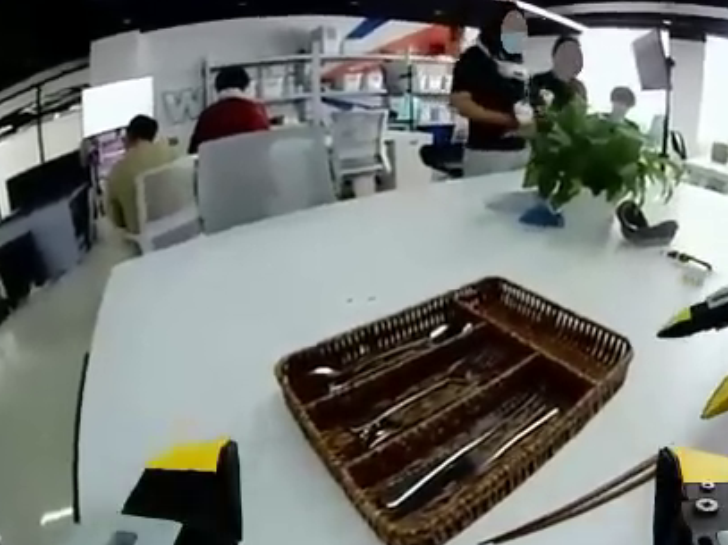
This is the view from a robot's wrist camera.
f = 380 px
In this image, which is closer: the spot at (505, 469) or the spot at (698, 188)?
The spot at (505, 469)
If you measured from the camera, would the spot at (326, 209) or the spot at (154, 70) be closer?
The spot at (326, 209)
Tell me how far into the scene the spot at (483, 240) sits, measured from the camera.
About 81.3 cm
Find which of the spot at (428, 231) and the spot at (381, 431) lies farther from the camera.
The spot at (428, 231)
What is the direct line distance between the spot at (483, 240) and the spot at (326, 209)?
About 48.4 cm
